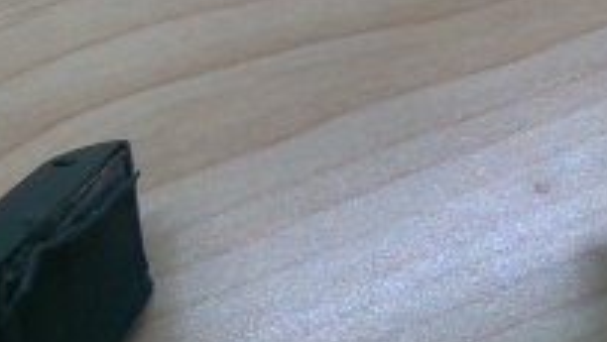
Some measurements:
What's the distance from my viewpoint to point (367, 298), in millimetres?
104 millimetres
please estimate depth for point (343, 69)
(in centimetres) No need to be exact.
12 centimetres
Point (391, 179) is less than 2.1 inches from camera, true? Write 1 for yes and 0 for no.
0
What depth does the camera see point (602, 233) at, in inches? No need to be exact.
4 inches
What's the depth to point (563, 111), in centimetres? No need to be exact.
12 centimetres
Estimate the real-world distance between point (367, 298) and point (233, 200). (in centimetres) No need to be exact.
3 centimetres
